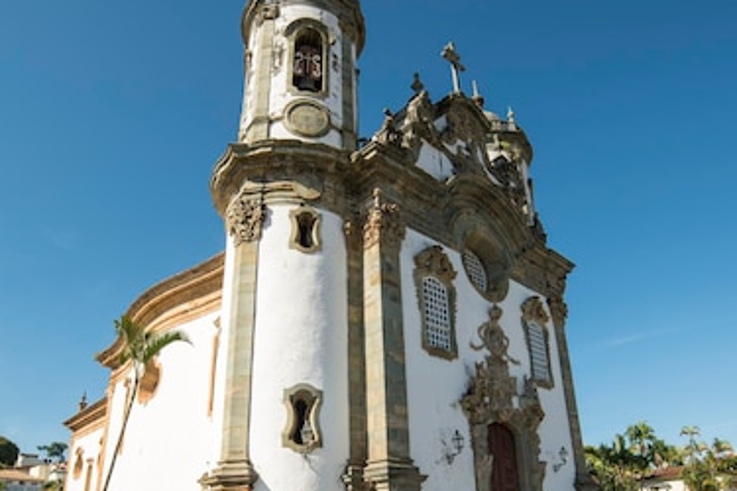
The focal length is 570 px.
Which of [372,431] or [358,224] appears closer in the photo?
[372,431]

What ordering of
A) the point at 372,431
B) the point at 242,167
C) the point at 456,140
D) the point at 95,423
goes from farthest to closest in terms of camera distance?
the point at 95,423 > the point at 456,140 > the point at 242,167 > the point at 372,431

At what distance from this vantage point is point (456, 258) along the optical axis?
2002cm

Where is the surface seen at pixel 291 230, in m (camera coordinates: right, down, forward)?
(-2.21, -0.39, 16.71)

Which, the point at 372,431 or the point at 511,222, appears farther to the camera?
the point at 511,222

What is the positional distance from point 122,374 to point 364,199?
17741 mm

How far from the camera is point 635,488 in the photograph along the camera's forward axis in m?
44.4

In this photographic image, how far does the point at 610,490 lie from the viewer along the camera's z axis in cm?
4205

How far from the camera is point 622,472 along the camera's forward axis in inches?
1693

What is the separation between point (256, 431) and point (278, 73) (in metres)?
12.1

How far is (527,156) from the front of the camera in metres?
30.0

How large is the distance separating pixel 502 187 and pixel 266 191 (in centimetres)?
1002

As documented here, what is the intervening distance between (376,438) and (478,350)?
6.00m

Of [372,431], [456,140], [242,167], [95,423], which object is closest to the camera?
[372,431]

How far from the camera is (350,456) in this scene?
14.5m

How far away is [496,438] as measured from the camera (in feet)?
60.6

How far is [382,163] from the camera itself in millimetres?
17999

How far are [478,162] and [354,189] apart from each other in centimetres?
717

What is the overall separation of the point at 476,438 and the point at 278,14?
1617 centimetres

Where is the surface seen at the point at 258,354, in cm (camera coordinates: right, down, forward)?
(-293, 294, 1503)

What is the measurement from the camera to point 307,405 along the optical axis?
581 inches

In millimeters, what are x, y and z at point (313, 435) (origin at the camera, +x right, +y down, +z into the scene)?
(-1412, 4912, 14264)
